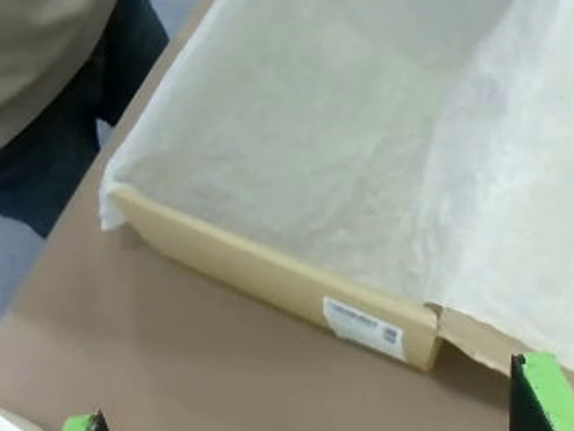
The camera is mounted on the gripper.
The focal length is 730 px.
What depth does the camera see the spot at <294, 377> at?
Answer:
49.3 cm.
which one is more distant the spot at <564, 365> or the spot at <427, 417>
Answer:
The spot at <427, 417>.
Going by depth from the camera, is the spot at <427, 25> the nearer one relative to the spot at <140, 413>? Return a boolean.
Answer:
False
what is distance of the spot at <380, 181> to the camera
Answer:
53.8 cm.
